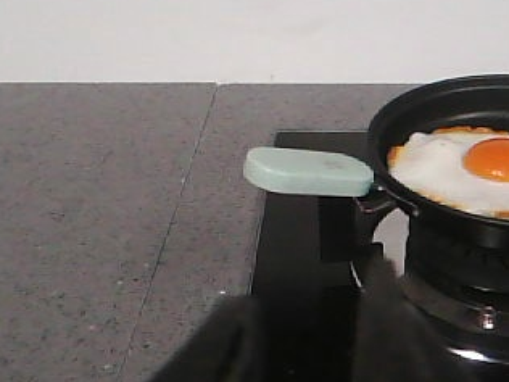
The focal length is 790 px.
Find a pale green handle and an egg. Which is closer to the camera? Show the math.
Pale green handle: pixel (287, 171), depth ~ 35.7 cm
Egg: pixel (480, 171), depth ~ 42.9 cm
Depths: 35.7 < 42.9
Closer: pale green handle
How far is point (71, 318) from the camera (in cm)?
44.5
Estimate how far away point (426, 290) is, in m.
0.44
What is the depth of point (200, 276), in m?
0.48
